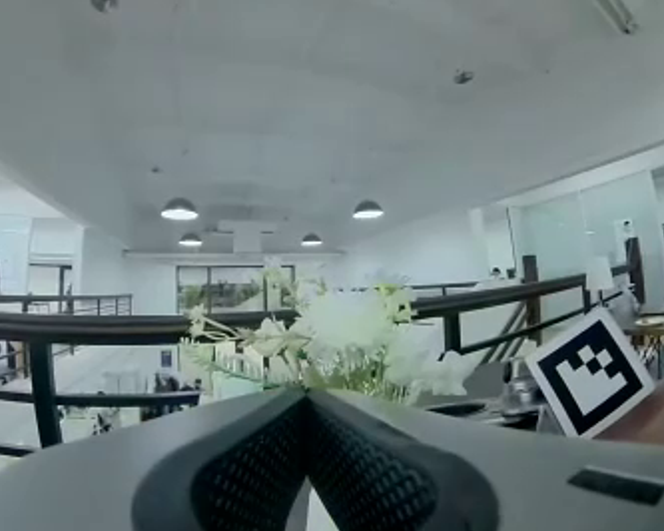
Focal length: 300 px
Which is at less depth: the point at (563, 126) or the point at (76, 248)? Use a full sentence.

Of the point at (563, 126) and the point at (76, 248), the camera is closer to the point at (563, 126).

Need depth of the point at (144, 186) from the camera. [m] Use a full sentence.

The camera sees the point at (144, 186) at a depth of 5.38 m.

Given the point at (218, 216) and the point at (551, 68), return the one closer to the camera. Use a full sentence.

Comparing the point at (218, 216) and the point at (551, 68), the smaller distance from the camera belongs to the point at (551, 68).

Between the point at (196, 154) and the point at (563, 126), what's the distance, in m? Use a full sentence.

The estimated distance from the point at (563, 126) to the point at (196, 154) is 5.52 m.

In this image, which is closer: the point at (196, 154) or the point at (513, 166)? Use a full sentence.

The point at (196, 154) and the point at (513, 166) differ in depth, and the closer of them is the point at (513, 166).

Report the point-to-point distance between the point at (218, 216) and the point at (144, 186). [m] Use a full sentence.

As the crow flies, the point at (218, 216) to the point at (144, 186) is 1.92 m.

